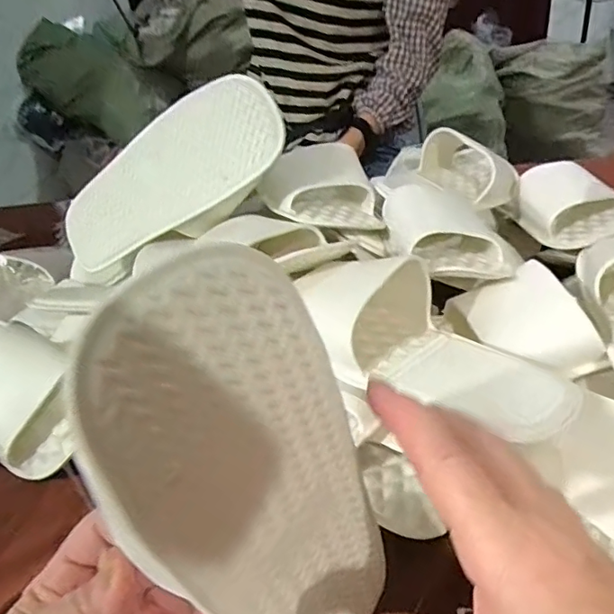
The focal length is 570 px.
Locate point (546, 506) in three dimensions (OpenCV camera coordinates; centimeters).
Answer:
(8.2, 6.8, 19.3)

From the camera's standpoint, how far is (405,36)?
0.916 m

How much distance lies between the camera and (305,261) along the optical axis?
0.455 m

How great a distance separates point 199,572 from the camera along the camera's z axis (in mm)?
198

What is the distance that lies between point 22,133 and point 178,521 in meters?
2.095

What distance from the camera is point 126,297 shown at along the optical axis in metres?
0.161

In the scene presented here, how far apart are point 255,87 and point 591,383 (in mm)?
373

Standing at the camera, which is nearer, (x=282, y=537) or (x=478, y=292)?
(x=282, y=537)

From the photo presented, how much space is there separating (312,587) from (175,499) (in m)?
0.114

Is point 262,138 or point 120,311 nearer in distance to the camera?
point 120,311

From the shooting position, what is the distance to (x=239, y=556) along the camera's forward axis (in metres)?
0.212

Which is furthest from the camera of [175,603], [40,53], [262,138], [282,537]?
[40,53]

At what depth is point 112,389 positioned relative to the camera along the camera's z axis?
0.514 ft

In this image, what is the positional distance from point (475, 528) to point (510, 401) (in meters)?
0.189

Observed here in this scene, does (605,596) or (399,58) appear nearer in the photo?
(605,596)

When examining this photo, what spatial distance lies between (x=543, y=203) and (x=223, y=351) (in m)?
0.516

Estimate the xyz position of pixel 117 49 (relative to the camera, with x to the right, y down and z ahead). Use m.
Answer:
(-0.751, -1.018, 2.239)

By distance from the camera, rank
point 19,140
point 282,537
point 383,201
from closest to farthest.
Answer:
point 282,537 < point 383,201 < point 19,140

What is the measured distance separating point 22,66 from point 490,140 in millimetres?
1644

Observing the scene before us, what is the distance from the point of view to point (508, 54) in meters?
2.582

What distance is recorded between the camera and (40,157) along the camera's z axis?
2170mm

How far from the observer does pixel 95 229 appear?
23.63 inches

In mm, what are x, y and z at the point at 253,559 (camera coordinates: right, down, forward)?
(-21, 98, 219)
